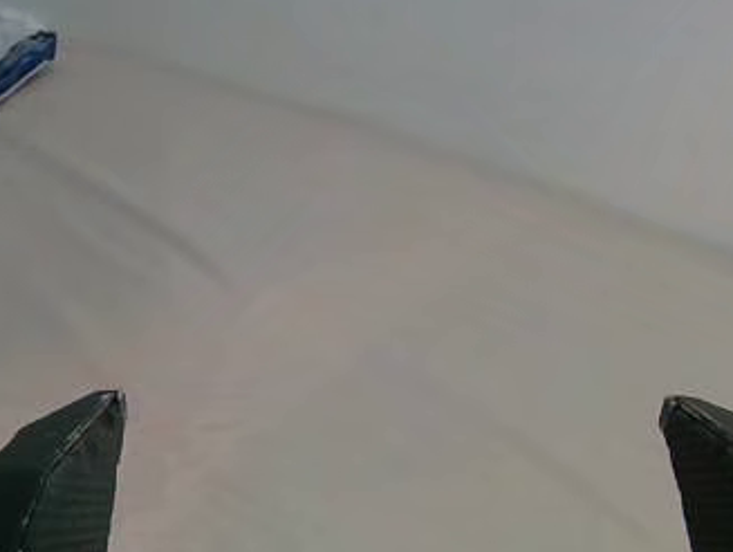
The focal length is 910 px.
Operator: Need to know the nearer one: the surface at 483,140 or the surface at 429,499.
Robot: the surface at 429,499
Operator: Estimate the true distance between the surface at 359,203 and the surface at 373,106.
Robot: I get 4.8 in.
Operator: Can you tell how far the surface at 382,43 is from the camera?
Robot: It's 32.9 in away.
Operator: How far away does the surface at 370,142 sit from the point where this was shot?
Robot: Close to 33.9 in.
Operator: Estimate the real-world distance between the surface at 483,140 and the surface at 370,142.
Robot: Looks like 4.1 in.
